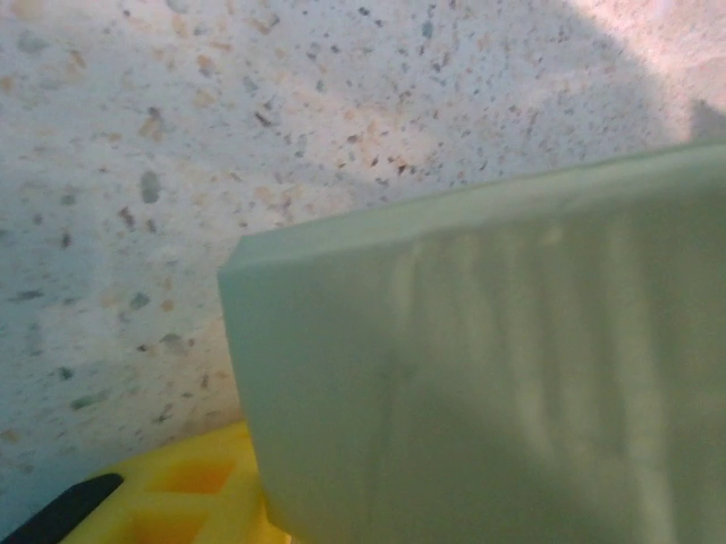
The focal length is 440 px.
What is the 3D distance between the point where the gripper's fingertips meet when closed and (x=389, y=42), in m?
0.093

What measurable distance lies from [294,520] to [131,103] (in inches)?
2.86

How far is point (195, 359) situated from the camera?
8.3cm

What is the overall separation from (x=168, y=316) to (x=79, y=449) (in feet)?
0.083

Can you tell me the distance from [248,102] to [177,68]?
14 millimetres

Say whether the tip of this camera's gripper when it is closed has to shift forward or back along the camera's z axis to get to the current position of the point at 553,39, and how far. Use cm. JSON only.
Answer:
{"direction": "forward", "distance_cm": 6.6}

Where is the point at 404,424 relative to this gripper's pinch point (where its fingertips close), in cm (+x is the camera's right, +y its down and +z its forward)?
(0.4, -1.4, -3.5)

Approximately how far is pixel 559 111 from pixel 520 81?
2.8cm

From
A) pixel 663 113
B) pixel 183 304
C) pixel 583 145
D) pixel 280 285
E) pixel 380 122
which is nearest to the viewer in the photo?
pixel 280 285

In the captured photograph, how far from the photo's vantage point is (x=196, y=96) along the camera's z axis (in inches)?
3.19

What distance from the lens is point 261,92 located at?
0.292 feet

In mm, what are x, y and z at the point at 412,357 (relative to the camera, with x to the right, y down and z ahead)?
(6, 11, 57)

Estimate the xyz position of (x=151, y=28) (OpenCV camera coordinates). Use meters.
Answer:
(-0.037, -0.042, 0.076)

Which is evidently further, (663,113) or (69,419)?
(663,113)

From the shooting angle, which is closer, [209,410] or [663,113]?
[209,410]

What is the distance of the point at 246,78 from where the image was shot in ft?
0.285

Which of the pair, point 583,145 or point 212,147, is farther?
point 583,145

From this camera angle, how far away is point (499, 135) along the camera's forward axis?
141 mm

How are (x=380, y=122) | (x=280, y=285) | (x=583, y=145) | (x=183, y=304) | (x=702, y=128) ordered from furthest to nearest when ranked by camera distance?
(x=702, y=128)
(x=583, y=145)
(x=380, y=122)
(x=183, y=304)
(x=280, y=285)

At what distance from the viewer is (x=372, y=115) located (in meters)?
0.108

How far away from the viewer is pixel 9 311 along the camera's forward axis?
0.215 feet

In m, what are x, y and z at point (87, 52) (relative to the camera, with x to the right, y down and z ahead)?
(-0.044, -0.035, 0.070)

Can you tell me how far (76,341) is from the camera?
0.071 m

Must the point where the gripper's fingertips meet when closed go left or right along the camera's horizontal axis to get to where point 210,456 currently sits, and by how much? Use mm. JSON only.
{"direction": "left", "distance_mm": 26}

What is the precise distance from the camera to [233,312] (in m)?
0.066

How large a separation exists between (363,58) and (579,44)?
0.374 feet
